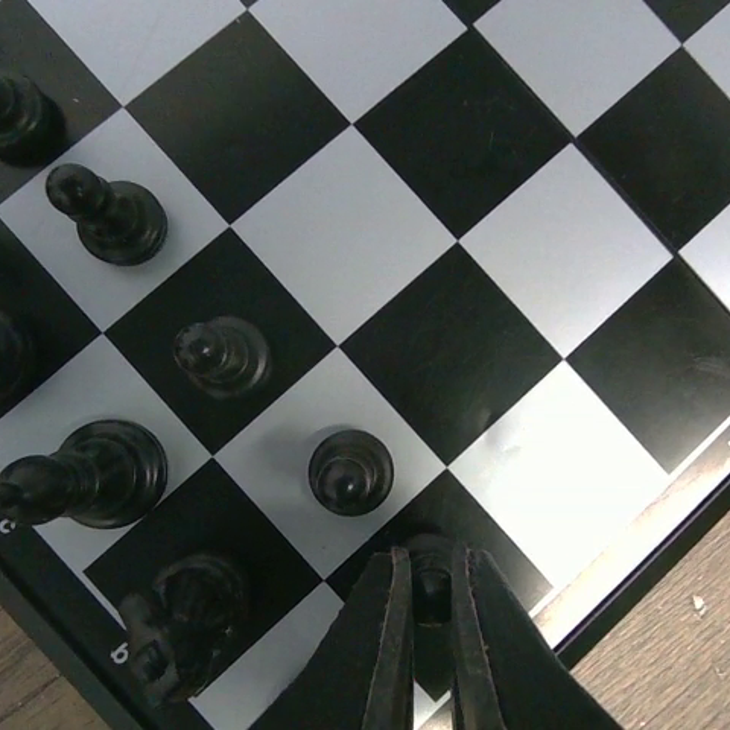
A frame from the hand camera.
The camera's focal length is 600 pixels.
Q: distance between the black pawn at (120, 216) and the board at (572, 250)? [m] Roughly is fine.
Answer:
roughly 0.08 m
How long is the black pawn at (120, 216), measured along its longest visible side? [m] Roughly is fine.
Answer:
roughly 0.02 m
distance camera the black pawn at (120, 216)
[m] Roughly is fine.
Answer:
roughly 0.10 m
